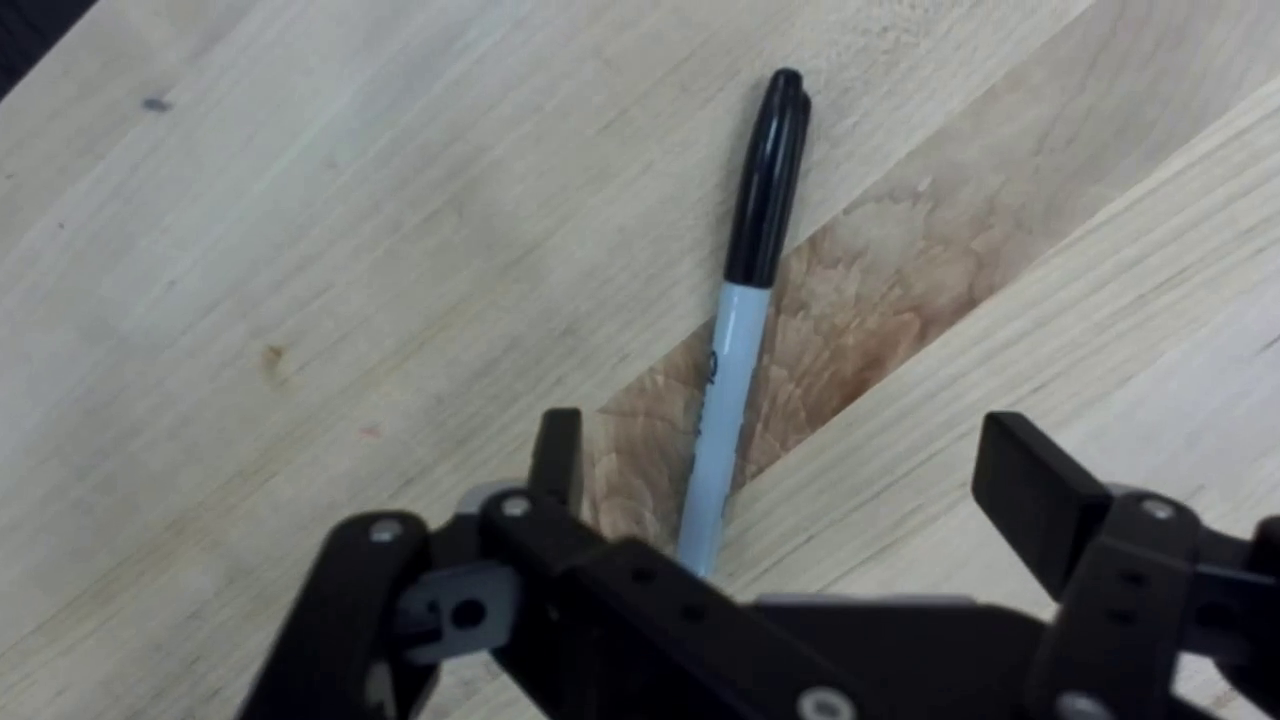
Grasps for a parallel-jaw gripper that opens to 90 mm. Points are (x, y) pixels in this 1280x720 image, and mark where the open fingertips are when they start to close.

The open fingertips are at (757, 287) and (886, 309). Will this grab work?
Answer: No

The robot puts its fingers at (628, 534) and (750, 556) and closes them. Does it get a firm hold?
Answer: No

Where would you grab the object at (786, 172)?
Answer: [[668, 320], [799, 343]]

